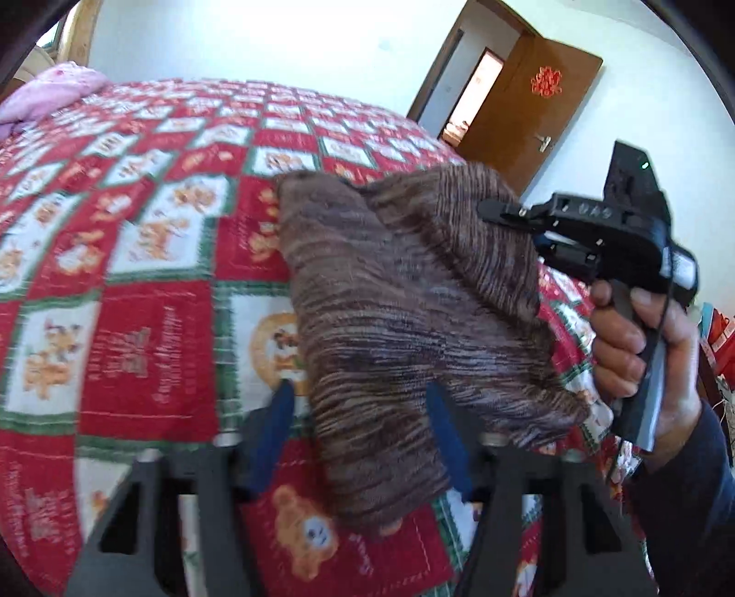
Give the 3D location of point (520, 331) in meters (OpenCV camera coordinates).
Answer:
(0.129, 0.016, 0.199)

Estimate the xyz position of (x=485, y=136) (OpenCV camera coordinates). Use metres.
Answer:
(1.243, -1.723, 2.158)

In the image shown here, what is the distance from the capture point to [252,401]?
126 millimetres

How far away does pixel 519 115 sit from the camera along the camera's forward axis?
1.738 metres

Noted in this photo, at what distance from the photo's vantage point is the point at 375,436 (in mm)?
116

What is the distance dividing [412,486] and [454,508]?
0.133ft

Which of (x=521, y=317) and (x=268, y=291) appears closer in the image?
(x=268, y=291)

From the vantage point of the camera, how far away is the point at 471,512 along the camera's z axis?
119mm

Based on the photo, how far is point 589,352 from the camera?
0.279 m

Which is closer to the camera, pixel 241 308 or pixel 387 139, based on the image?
pixel 241 308

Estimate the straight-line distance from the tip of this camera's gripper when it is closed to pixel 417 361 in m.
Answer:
0.037

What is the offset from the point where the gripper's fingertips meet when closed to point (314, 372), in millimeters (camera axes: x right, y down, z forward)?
(-22, -5, 3)

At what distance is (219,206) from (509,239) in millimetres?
245

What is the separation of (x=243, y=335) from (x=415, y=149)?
0.642 metres

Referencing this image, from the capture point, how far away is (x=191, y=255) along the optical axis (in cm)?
16.8

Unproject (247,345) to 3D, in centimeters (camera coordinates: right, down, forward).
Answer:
(-6.1, 1.9, 14.5)

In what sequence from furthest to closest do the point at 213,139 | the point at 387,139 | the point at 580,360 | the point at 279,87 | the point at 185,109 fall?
the point at 279,87
the point at 387,139
the point at 185,109
the point at 213,139
the point at 580,360

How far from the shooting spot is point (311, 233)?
0.181 metres

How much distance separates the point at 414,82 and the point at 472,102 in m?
2.431

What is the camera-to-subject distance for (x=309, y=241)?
6.94 inches

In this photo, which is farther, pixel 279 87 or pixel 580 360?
pixel 279 87

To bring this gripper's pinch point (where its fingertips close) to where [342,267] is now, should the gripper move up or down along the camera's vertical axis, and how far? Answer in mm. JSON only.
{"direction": "up", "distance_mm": 61}

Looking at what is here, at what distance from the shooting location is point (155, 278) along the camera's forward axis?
5.70 inches

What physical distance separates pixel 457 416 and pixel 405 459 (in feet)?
0.149

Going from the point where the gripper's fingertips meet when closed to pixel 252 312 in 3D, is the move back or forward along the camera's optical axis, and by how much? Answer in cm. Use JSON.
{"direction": "forward", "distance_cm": 2.9}

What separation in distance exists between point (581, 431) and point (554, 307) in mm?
180

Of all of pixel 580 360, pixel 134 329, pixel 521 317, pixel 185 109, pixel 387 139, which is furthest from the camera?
pixel 387 139
